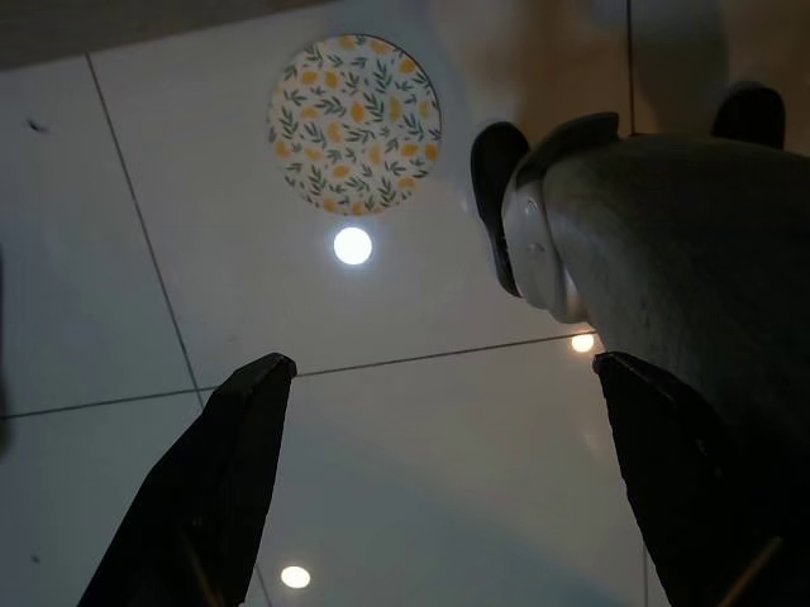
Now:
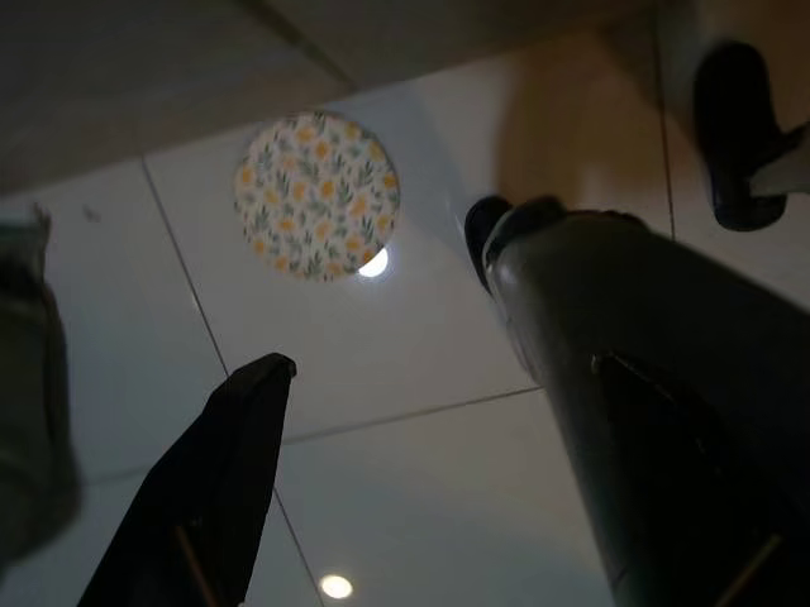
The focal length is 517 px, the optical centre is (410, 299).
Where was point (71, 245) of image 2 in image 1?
[12, 158]
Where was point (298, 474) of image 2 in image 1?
hidden
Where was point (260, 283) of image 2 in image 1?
[209, 219]
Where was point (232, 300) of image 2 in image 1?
[178, 234]
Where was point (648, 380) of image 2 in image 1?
on the gripper
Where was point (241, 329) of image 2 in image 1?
[185, 266]
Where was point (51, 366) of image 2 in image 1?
out of view
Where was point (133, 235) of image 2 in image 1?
[80, 155]
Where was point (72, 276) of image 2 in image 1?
[11, 191]
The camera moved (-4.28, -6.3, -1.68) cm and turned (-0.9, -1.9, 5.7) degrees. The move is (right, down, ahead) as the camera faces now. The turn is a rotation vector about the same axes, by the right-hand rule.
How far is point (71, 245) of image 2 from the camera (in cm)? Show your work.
In image 1: (12, 158)
Lens distortion: small
Corrected for the turn = (12, 158) rotated by (0.9, 1.9, -5.7) degrees = (25, 191)
Shift in y = 191 − 245 = -54 px
Pixels from centre = 191 − 299 = -108 px
Depth = (focal length × move down − pixels from centre × move ahead) / shift = (517 × (-6.3) − (-108) × (-1.68)) / (-54) = (-3257.1 − 181.44) / (-54) = -3438.54 / (-54) = 63.7 cm
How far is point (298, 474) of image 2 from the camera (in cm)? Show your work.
In image 1: hidden, so can't triangulate
Depth by eye ≈ 72.8 cm
